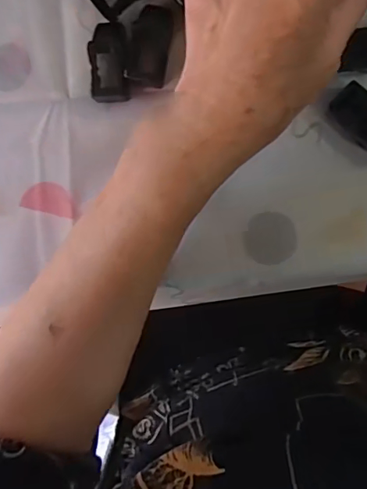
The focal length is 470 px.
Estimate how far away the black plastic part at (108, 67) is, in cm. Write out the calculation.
Opposite edges: (106, 22), (111, 102)
Physical size ≈ 5.1 cm
Apparent size = √((111 − 106)² + (102 − 22)²) = 80 px
Distance = focal length × physical size ÷ apparent size = 470 × 5.1 ÷ 80 = 30.0 cm
